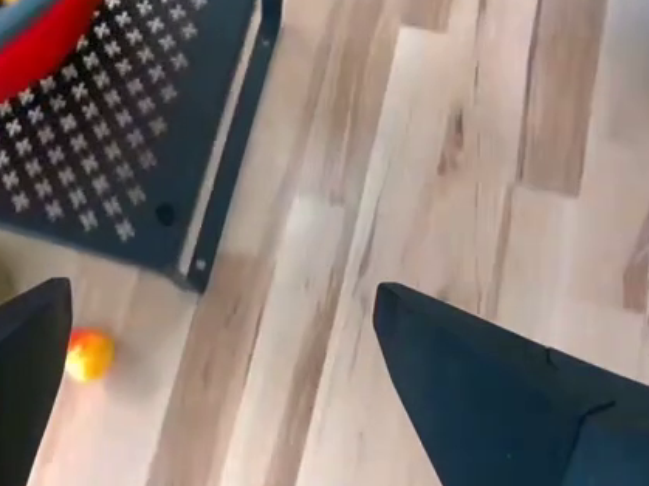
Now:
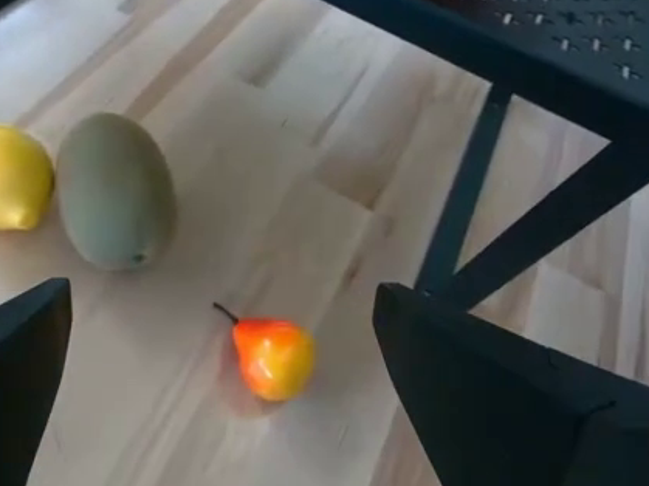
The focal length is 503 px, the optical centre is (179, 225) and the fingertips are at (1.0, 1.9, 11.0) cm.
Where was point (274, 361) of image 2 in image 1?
[79, 362]
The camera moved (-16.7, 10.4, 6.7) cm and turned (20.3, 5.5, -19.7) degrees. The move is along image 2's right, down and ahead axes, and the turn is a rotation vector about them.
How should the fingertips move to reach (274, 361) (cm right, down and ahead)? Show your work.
In image 1: (79, 362)
Lens distortion: small
Without the rotation = (79, 362) rotated by (-20.3, -5.5, 19.7) degrees = (-77, 524)
Parallax in x = -77 − 274 = -351 px
Pixels from centre = -77 − 179 = -256 px
Depth = (focal length × move right − pixels from centre × move ahead) / parallax = (503 × (-16.7) − (-256) × 6.7) / (-351) = (-8400.1 − (-1715.2)) / (-351) = -6684.9 / (-351) = 19.0 cm
Right of the camera = (x − centre x) × depth / focal length = (274 − 179) × 19.0 / 503 = 3.6 cm
Down from the camera = (y − centre y) × depth / focal length = (361 − 225) × 19.0 / 503 = 5.1 cm
Offset = (right, down, depth) − fingertips = (3.6, 5.1, 19.0) − (1.0, 1.9, 11.0) = (2.6, 3.2, 8.0) cm
Is that point where the fingertips would close? no
